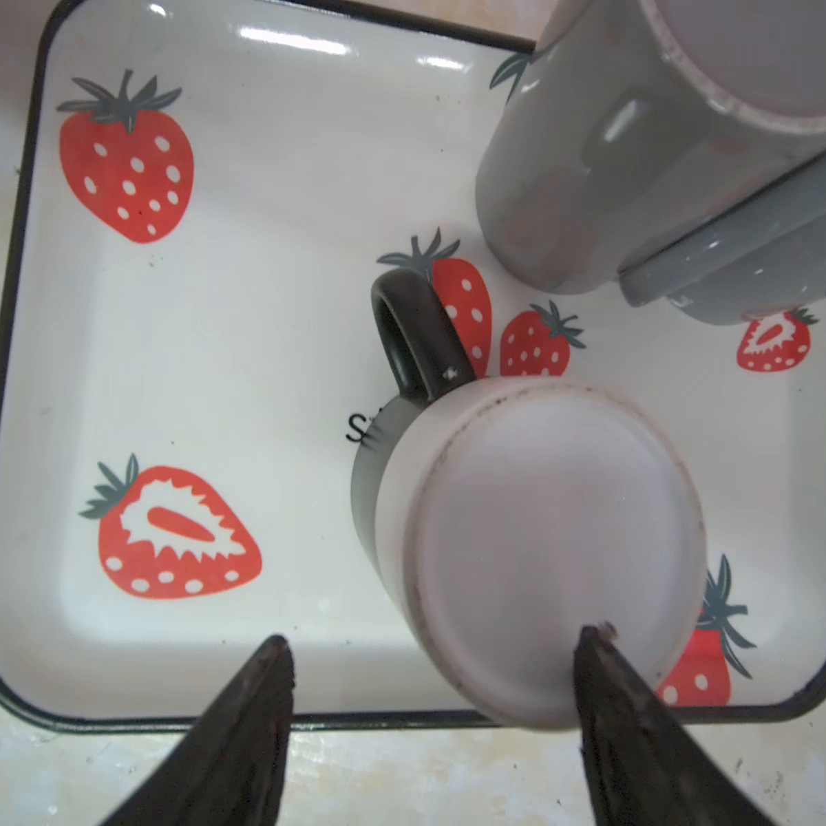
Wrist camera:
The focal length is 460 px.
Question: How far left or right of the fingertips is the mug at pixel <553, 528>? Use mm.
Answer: Around 27 mm right.

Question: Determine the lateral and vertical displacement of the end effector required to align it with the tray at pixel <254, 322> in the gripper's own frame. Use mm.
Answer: It's 69 mm left and 26 mm up in the gripper's frame.

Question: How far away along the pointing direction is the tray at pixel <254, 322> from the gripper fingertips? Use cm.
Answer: Roughly 12.0 cm ahead of the tips.

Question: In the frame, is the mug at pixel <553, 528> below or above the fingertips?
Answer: In the frame, the mug at pixel <553, 528> is above the fingertips.

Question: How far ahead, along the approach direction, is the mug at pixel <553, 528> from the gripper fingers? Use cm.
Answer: Roughly 1.3 cm ahead of the tips.

